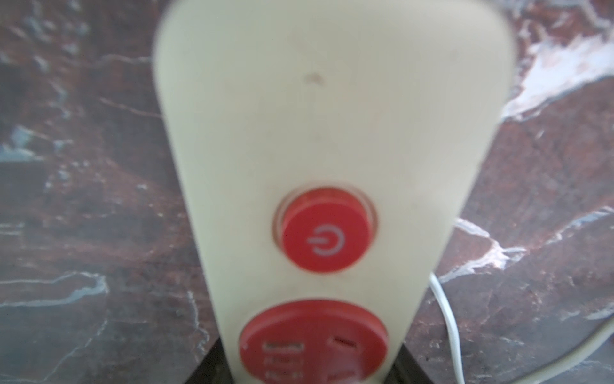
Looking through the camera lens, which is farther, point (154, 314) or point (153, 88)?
point (154, 314)

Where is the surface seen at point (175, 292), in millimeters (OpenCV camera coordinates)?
(-52, 38, 86)

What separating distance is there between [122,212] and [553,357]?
0.765ft

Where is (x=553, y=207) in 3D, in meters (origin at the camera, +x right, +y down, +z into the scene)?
(0.090, 0.006, 0.078)

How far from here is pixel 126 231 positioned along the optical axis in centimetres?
7.1

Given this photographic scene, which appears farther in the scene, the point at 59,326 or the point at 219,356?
the point at 59,326

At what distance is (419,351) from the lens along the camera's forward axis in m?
0.117

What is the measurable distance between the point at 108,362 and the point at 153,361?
0.87 inches

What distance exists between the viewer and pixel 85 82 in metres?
0.052

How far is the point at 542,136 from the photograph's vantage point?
2.60 inches

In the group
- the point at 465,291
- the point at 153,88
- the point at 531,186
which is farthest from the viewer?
the point at 465,291

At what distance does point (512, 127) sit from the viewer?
0.211 feet

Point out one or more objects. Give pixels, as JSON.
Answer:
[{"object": "red button", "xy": [326, 232]}, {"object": "cream power strip", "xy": [331, 116]}]

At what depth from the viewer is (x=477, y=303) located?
0.331 feet

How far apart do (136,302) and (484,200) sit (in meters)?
0.138

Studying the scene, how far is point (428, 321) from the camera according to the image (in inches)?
4.12

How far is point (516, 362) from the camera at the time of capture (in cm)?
12.9
